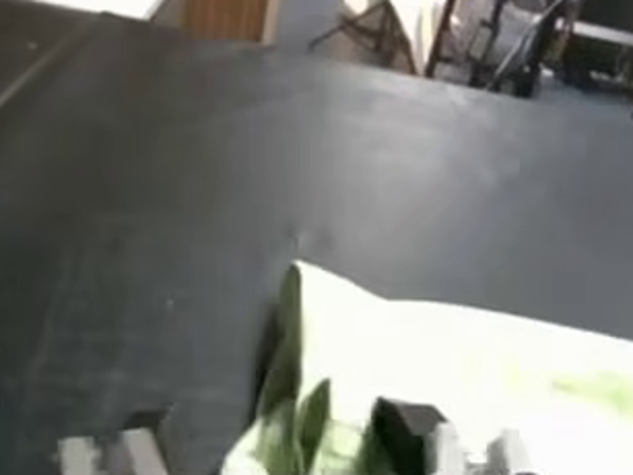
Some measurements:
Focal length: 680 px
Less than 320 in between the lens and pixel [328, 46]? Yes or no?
yes
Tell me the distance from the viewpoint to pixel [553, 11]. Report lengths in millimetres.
roughly 2137 mm
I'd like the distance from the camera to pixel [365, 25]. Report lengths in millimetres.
roughly 3653 mm
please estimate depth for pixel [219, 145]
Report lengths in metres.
roughly 0.411 m
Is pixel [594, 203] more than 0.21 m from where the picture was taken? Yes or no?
yes
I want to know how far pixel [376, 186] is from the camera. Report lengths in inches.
roughly 16.2 in
